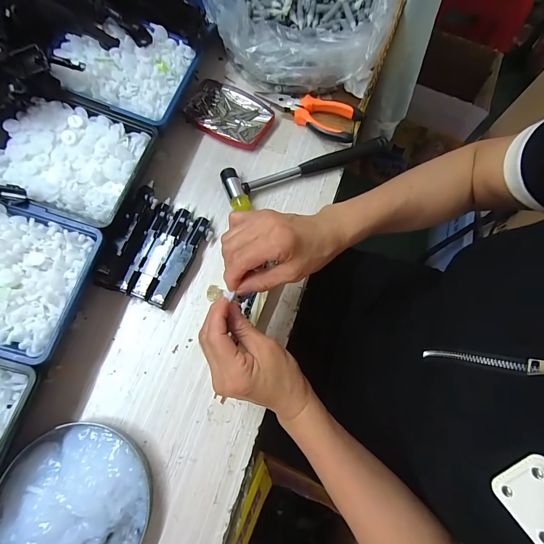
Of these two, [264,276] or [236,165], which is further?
[236,165]

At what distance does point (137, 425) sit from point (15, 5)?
0.47 meters

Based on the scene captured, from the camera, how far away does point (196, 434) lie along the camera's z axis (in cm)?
32.0

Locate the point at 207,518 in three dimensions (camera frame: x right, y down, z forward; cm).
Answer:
(-6.2, 23.9, 29.8)

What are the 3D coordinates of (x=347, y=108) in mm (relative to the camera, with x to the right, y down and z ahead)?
(104, -225, 423)

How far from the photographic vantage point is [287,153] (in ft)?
1.41

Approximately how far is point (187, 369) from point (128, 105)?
0.34m

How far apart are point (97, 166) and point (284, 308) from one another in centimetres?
27.5

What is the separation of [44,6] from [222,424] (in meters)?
0.50

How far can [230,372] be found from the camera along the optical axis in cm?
23.8

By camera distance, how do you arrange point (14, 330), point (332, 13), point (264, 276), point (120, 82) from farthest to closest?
point (332, 13), point (120, 82), point (14, 330), point (264, 276)

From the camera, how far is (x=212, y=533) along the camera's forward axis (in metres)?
0.29

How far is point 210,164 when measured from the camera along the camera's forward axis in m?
0.43

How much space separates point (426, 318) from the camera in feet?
1.20

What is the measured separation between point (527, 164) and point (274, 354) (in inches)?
10.24

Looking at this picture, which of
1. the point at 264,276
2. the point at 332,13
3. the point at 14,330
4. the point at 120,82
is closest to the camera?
the point at 264,276

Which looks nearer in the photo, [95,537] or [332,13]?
[95,537]

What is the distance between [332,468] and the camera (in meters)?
0.26

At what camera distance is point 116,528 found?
0.29 m

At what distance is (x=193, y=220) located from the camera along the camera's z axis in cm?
38.7

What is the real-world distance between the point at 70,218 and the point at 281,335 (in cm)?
26.1

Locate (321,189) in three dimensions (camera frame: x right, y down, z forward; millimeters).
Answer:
(66, -112, 416)
